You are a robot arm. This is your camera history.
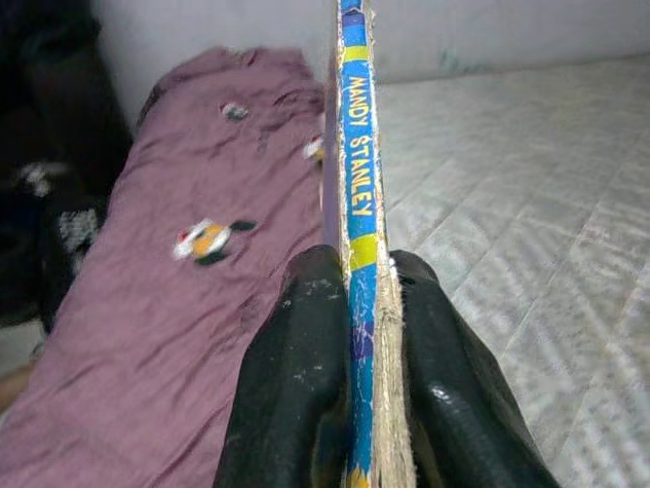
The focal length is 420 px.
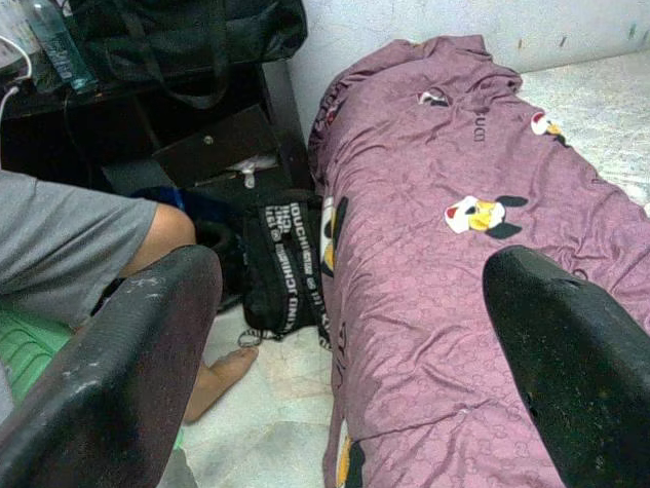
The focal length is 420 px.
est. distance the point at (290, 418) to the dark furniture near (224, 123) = 67.0 centimeters
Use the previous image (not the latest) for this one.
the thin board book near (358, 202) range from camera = 9.1 centimeters
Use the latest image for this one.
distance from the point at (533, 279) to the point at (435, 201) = 66.0 centimeters
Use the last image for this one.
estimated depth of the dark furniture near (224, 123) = 93.1 centimeters
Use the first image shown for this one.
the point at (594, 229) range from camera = 65.4 centimeters
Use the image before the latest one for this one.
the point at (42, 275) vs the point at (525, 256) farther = The point at (42, 275)
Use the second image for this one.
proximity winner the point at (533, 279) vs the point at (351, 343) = The point at (533, 279)
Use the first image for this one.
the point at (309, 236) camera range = 66.0 centimeters
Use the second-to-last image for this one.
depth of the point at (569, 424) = 42.2 centimeters
